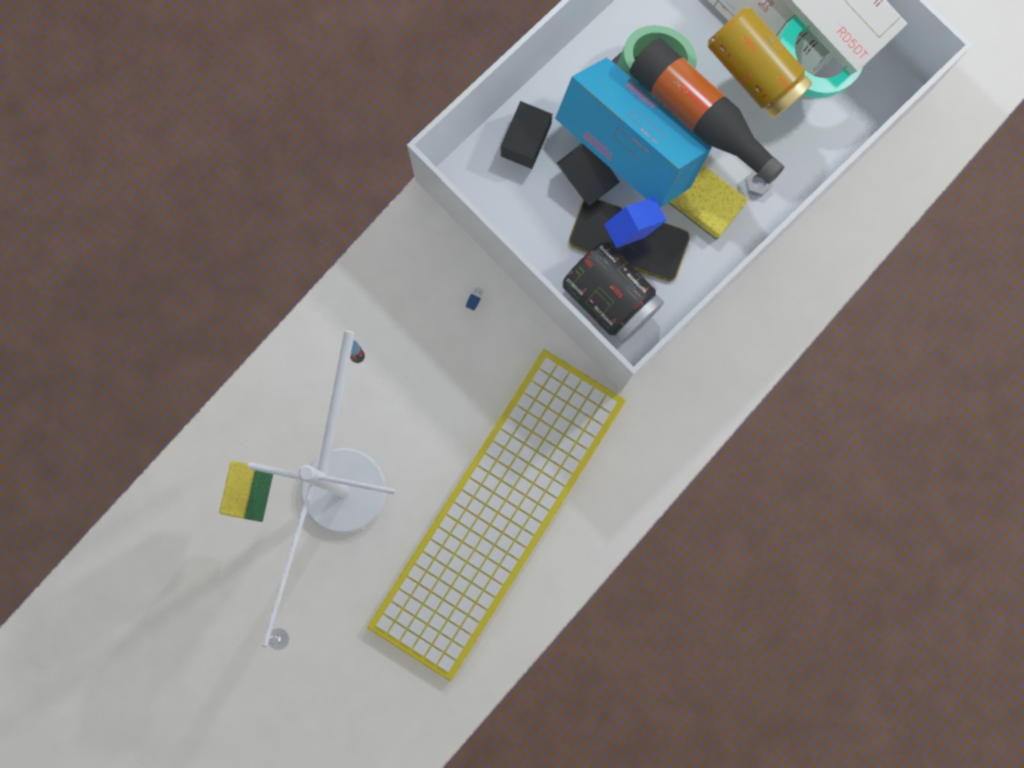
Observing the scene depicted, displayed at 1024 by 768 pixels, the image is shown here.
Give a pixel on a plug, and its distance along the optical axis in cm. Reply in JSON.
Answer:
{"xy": [474, 298], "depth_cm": 193.4}

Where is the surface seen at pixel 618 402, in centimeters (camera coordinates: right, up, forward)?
(14.1, -2.4, 191.1)

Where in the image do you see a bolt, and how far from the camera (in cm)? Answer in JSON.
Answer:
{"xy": [279, 639], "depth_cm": 155.1}

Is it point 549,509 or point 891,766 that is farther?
point 891,766

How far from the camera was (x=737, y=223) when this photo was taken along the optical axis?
1.953 meters

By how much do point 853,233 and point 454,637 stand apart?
761mm

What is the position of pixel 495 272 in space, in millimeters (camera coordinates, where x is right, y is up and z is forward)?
(-22, 150, 1946)

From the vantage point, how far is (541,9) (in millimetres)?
2658

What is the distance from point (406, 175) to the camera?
8.588 feet

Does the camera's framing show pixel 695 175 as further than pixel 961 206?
No

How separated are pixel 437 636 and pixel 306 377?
38.4 centimetres

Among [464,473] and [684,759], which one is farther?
[684,759]

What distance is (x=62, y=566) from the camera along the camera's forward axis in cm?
189.4

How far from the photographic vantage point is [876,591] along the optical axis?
8.291 ft

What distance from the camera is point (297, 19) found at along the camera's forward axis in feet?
8.707

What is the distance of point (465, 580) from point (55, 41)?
140.6cm

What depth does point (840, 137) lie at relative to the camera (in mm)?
1969

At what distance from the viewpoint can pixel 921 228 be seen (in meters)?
2.609

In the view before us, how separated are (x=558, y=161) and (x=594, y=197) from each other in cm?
6.9
